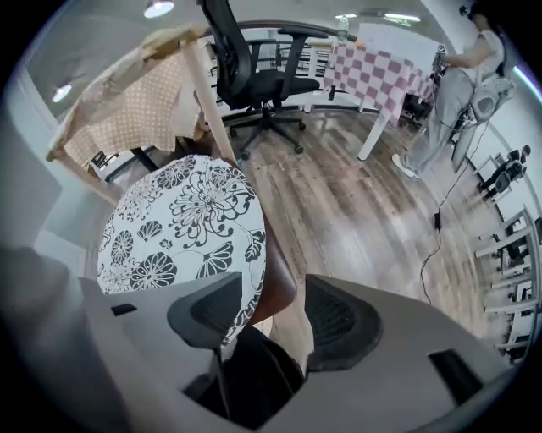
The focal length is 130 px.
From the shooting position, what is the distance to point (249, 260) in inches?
5.85

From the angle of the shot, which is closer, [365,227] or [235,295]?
[235,295]

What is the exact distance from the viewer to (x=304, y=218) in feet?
2.20

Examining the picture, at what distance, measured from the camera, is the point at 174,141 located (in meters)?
0.41

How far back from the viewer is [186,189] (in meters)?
0.21

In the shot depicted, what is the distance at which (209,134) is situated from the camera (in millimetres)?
1097

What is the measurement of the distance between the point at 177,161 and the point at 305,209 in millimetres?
614

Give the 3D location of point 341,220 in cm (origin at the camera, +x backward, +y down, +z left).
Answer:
(-65.7, 3.9, -39.1)

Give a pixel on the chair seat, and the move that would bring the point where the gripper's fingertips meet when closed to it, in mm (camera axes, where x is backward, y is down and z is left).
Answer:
(279,288), offset (-65, 58, -20)

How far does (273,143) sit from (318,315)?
1104 mm

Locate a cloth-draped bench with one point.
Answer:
(128, 109)

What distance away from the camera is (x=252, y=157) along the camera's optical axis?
899mm

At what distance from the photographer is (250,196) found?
18.1 cm

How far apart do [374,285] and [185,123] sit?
1160 mm

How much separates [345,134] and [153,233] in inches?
59.01

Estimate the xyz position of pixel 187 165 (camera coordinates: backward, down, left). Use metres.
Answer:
(-0.230, -0.101, 0.175)

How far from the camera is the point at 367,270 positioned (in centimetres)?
53.0

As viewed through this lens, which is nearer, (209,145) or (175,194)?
(175,194)

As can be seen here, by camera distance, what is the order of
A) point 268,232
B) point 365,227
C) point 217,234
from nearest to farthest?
point 217,234
point 268,232
point 365,227

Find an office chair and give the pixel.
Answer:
[254, 75]
